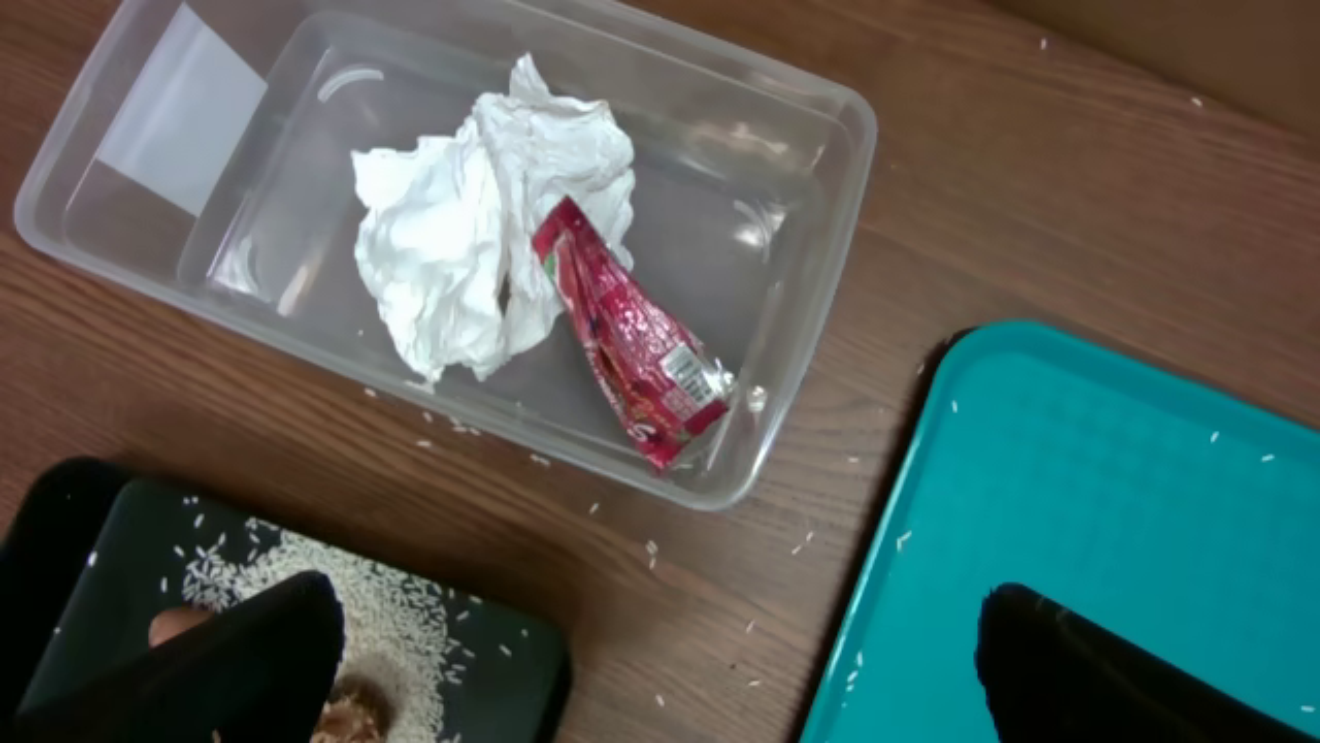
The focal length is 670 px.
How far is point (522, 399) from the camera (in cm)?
35.9
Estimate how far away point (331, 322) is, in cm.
36.6
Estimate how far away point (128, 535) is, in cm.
34.7
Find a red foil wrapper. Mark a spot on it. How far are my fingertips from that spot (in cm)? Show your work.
Where the fingertips would meet: pixel (656, 611), depth: about 9.5 cm
Red foil wrapper: pixel (667, 391), depth: about 34.3 cm
Forward = object depth - fingertip depth = 34.3 - 9.5 = 24.8 cm
Right of the fingertips: about 0.3 cm
Down from the fingertips: about -2.5 cm
Straight-line distance = sqrt(forward^2 + right^2 + down^2) = sqrt(24.8^2 + 0.3^2 + (-2.5)^2) = 24.9 cm
